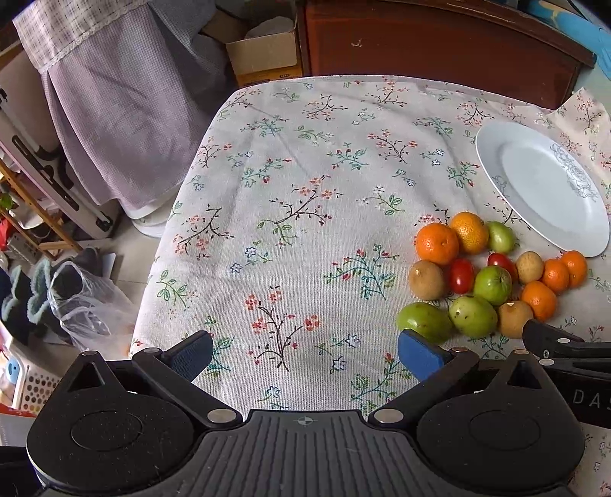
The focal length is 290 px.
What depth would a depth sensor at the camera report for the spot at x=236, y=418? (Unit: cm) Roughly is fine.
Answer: 6
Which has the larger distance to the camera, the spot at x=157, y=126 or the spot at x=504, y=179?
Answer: spot at x=157, y=126
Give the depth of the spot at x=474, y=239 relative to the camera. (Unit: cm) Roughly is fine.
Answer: 19
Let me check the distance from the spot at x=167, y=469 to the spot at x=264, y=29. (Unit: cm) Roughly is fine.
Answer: 74
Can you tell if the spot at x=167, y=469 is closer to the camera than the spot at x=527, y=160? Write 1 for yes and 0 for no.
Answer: 1
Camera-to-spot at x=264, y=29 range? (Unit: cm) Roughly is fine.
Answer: 49
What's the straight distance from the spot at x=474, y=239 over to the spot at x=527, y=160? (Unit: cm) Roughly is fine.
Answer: 19
